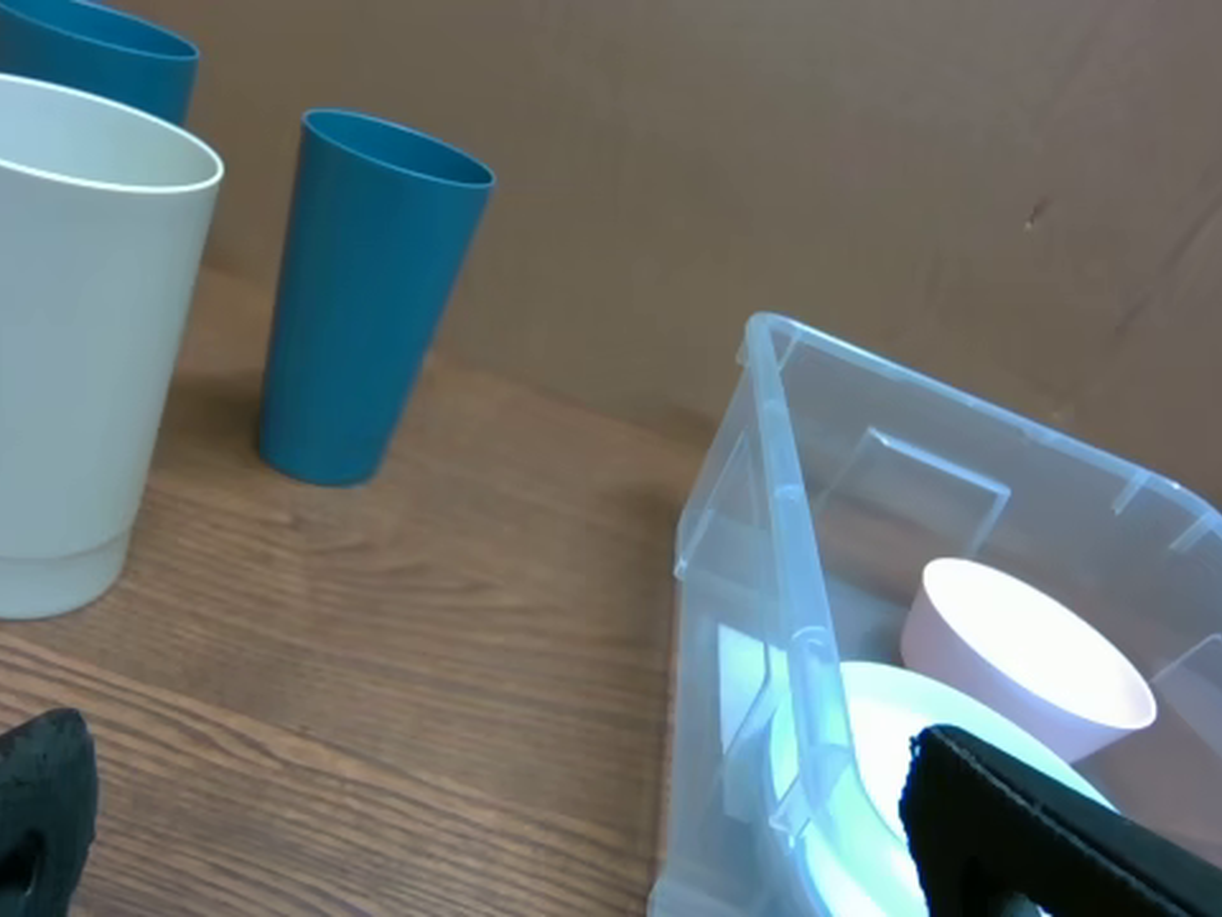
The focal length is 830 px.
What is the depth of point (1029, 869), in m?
0.074
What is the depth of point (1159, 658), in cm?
42.8
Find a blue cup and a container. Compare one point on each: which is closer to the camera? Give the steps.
Blue cup: at (388, 202), depth ≈ 34.0 cm
Container: at (874, 475), depth ≈ 49.1 cm
Comparison: 34.0 < 49.1
Answer: blue cup
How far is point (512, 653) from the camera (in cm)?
36.3
